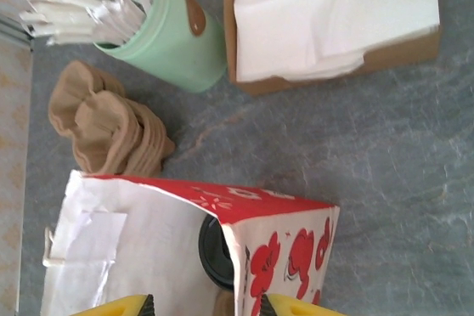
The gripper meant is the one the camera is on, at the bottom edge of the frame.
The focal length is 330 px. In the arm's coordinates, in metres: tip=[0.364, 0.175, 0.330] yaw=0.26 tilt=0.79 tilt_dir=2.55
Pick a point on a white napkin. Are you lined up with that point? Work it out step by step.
White napkin: pixel (301, 30)
Spot straight below the gripper: (368, 242)
Error right in the image ~ -0.047 m
Error up in the image ~ 0.230 m
Image right, in the arm's axes = (cos(yaw), sin(yaw)) = (cos(0.26), sin(0.26)) = (0.966, 0.257)
Image up, in the arm's axes = (-sin(yaw), cos(yaw)) = (-0.257, 0.966)
Move = error right * image right + error up * image up = -0.047 * (0.966, 0.257) + 0.230 * (-0.257, 0.966) = (-0.105, 0.210) m
Target = tip + move = (0.364, 0.175) + (-0.105, 0.210) = (0.259, 0.385) m
Distance to move = sqrt((-0.105)**2 + 0.210**2) = 0.235 m
Lined up (within 0.02 m)? 0.235 >= 0.02, so no
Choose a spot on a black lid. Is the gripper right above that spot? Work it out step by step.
Black lid: pixel (214, 252)
Spot straight below the gripper: (368, 242)
Error right in the image ~ -0.105 m
Error up in the image ~ -0.004 m
Image right, in the arm's axes = (cos(yaw), sin(yaw)) = (cos(0.26), sin(0.26)) = (0.966, 0.257)
Image up, in the arm's axes = (-sin(yaw), cos(yaw)) = (-0.257, 0.966)
Move = error right * image right + error up * image up = -0.105 * (0.966, 0.257) + (-0.004) * (-0.257, 0.966) = (-0.100, -0.031) m
Target = tip + move = (0.364, 0.175) + (-0.100, -0.031) = (0.264, 0.144) m
Distance to move = sqrt((-0.100)**2 + (-0.031)**2) = 0.105 m
Lined up (within 0.02 m)? 0.105 >= 0.02, so no
